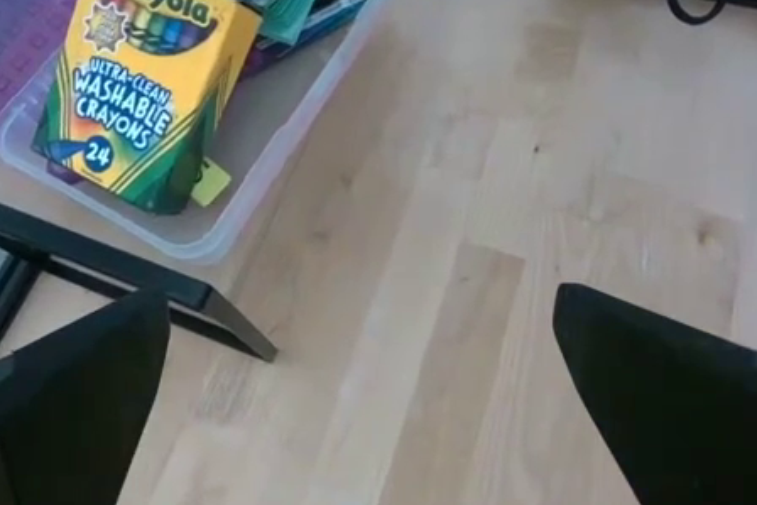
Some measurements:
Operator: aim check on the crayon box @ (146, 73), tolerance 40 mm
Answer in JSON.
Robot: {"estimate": false}
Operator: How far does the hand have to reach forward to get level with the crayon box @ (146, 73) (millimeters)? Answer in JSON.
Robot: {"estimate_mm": 156}
